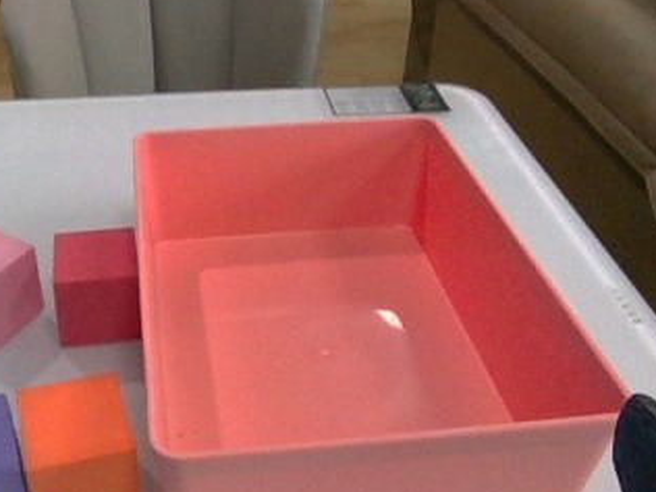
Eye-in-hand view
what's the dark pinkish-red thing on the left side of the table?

it's a cube-shaped block.

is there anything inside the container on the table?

no, it's empty.

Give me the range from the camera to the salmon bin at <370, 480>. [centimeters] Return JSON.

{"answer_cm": 41.5}

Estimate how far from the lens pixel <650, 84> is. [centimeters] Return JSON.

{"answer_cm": 113.4}

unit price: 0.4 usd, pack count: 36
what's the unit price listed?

the unit price is 0.4 usd.

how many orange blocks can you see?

just one

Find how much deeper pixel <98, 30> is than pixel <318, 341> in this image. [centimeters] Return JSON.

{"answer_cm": 52.5}

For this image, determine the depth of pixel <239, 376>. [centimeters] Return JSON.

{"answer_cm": 56.4}

